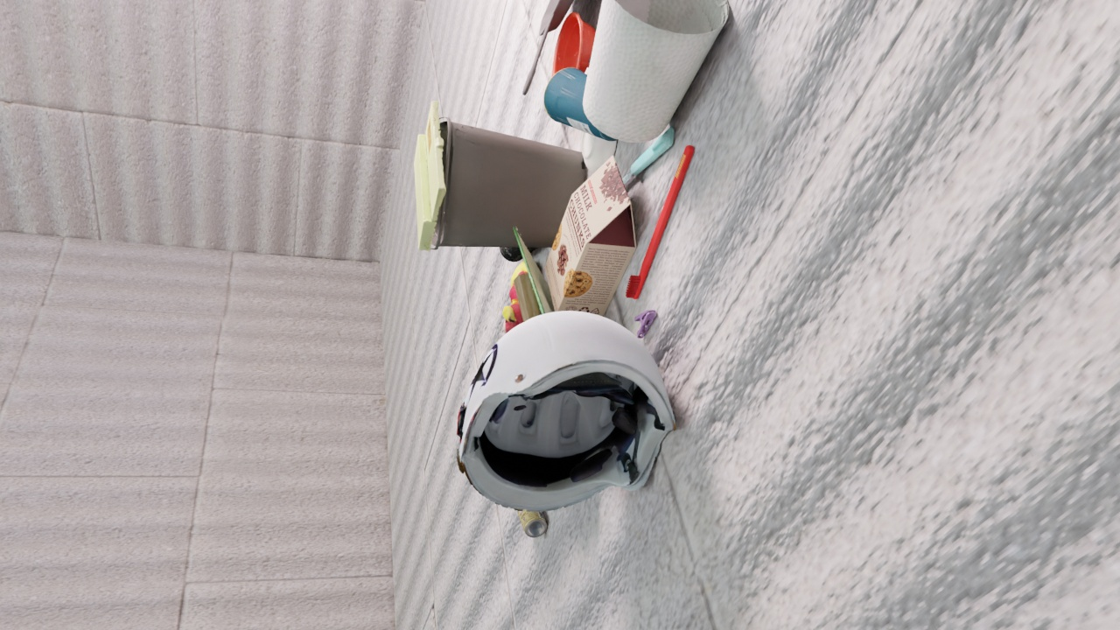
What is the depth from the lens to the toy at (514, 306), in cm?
140.6
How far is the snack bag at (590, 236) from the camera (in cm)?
106.9
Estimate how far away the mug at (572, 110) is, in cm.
108.9
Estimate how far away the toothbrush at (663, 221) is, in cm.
95.4
